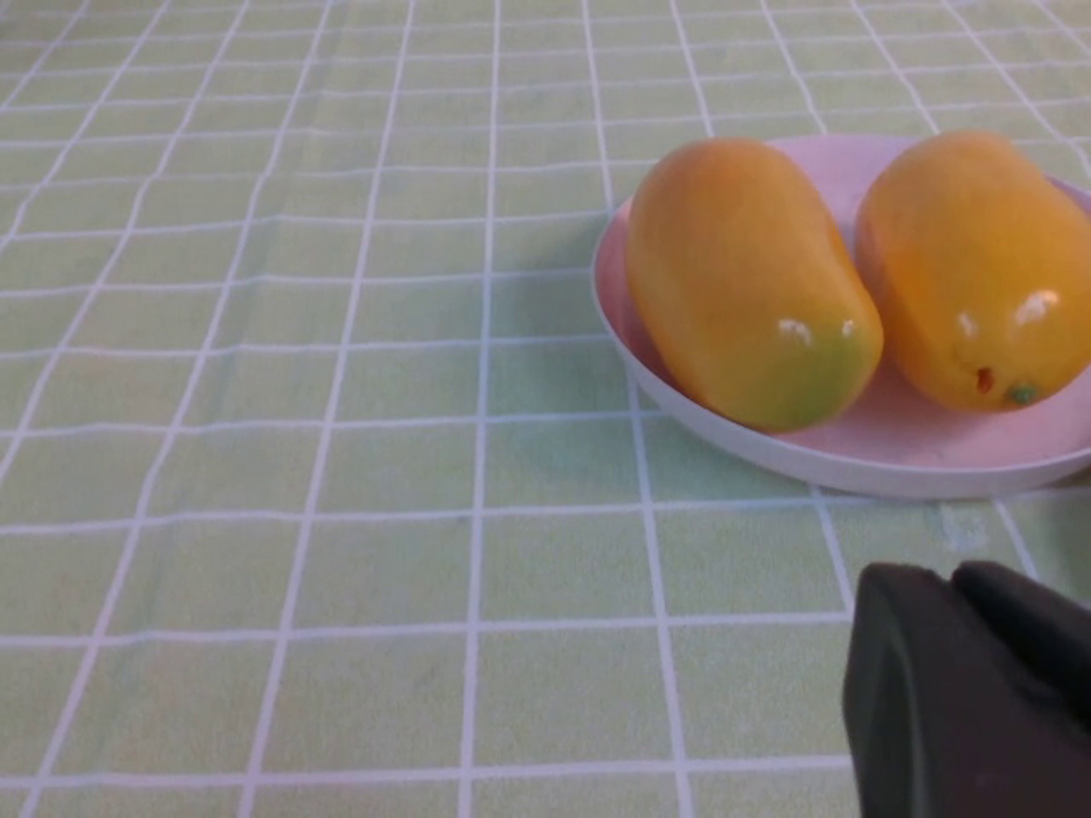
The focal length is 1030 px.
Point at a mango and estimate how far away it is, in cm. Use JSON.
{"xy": [752, 302], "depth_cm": 27.2}
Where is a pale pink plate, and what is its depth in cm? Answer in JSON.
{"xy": [895, 443], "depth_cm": 30.1}
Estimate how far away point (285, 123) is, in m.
0.481
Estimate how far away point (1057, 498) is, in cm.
28.4
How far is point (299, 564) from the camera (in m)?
0.281
